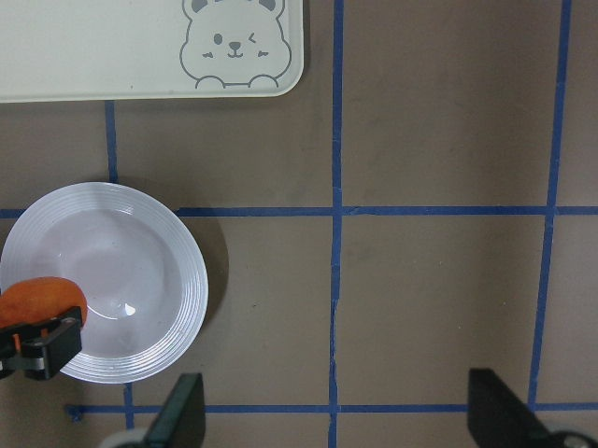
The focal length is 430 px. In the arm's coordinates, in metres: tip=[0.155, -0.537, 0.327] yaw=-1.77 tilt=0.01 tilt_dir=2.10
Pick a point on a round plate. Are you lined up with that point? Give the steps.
Round plate: pixel (105, 237)
Going straight down, the gripper lands at: (315, 246)
Error right in the image: about -0.232 m
Error up in the image: about 0.015 m
Image right, in the arm's axes = (cos(yaw), sin(yaw)) = (cos(-1.77), sin(-1.77)) = (-0.198, -0.980)
Image up, in the arm's axes = (-sin(yaw), cos(yaw)) = (0.980, -0.198)
Move = error right * image right + error up * image up = -0.232 * (-0.198, -0.980) + 0.015 * (0.980, -0.198) = (0.061, 0.224) m
Target = tip + move = (0.155, -0.537) + (0.061, 0.224) = (0.216, -0.313) m
Length of the move = sqrt(0.061^2 + 0.224^2) = 0.232 m
Lined up (within 0.02 m)? 0.232 >= 0.02, so no
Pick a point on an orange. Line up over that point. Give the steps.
Orange: pixel (34, 301)
Going straight down, the gripper lands at: (315, 246)
Error right in the image: about -0.253 m
Error up in the image: about -0.029 m
Image right, in the arm's axes = (cos(yaw), sin(yaw)) = (cos(-1.77), sin(-1.77)) = (-0.198, -0.980)
Image up, in the arm's axes = (-sin(yaw), cos(yaw)) = (0.980, -0.198)
Move = error right * image right + error up * image up = -0.253 * (-0.198, -0.980) + (-0.029) * (0.980, -0.198) = (0.022, 0.254) m
Target = tip + move = (0.155, -0.537) + (0.022, 0.254) = (0.177, -0.283) m
Length of the move = sqrt(0.022^2 + 0.254^2) = 0.255 m
Lined up before the move (within 0.02 m)? 0.255 >= 0.02, so no
